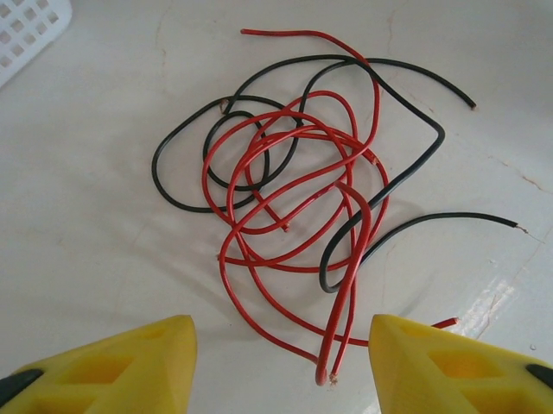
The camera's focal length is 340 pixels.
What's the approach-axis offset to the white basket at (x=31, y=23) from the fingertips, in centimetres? 16.6
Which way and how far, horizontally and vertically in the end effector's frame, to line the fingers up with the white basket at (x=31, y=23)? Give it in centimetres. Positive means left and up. [+15.4, +8.4]
